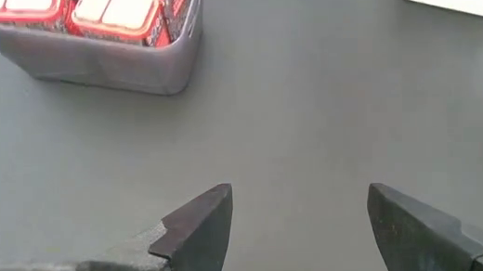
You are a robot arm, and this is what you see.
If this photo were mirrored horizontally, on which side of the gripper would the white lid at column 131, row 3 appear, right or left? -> Right.
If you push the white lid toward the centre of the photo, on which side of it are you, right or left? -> Left.
